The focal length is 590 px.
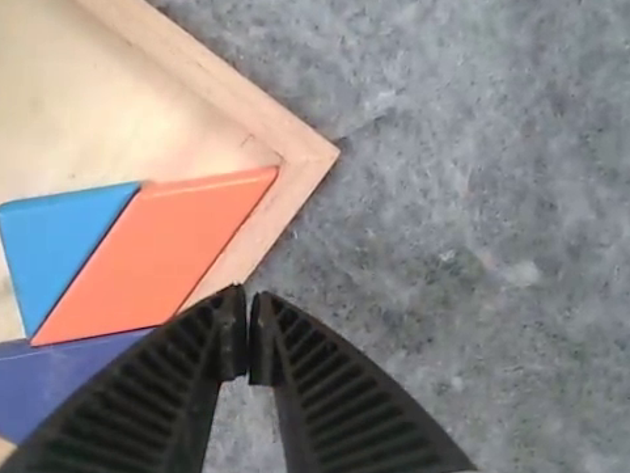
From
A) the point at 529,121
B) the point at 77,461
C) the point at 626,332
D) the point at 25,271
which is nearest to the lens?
the point at 77,461

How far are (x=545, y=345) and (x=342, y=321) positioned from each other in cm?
6.3

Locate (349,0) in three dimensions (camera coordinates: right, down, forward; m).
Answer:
(0.009, -0.061, 0.150)

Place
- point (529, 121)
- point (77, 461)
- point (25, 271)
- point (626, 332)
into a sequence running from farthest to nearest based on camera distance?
1. point (626, 332)
2. point (529, 121)
3. point (25, 271)
4. point (77, 461)

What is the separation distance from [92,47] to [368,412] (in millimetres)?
107

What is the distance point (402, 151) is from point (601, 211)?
6.3 cm

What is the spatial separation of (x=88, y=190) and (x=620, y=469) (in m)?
0.184

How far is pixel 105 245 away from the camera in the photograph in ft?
0.474

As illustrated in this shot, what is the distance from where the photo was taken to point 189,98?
147mm

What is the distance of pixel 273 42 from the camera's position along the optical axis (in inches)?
5.86

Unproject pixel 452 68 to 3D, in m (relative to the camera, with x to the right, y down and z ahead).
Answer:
(0.037, -0.045, 0.159)

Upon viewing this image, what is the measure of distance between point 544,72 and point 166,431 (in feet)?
0.441

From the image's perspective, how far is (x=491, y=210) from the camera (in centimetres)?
16.9

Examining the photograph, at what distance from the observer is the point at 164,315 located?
0.151 meters

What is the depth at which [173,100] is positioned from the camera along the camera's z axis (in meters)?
0.147

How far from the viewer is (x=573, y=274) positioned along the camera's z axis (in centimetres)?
17.8

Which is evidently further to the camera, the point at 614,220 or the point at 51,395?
the point at 614,220

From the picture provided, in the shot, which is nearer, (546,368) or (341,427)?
(341,427)

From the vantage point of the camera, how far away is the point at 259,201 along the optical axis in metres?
0.150

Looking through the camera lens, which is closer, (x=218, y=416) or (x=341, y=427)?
(x=341, y=427)

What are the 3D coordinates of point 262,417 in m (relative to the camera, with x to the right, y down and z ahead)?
(-0.015, 0.052, 0.172)

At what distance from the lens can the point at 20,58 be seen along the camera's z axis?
139 mm

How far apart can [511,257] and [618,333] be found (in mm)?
44
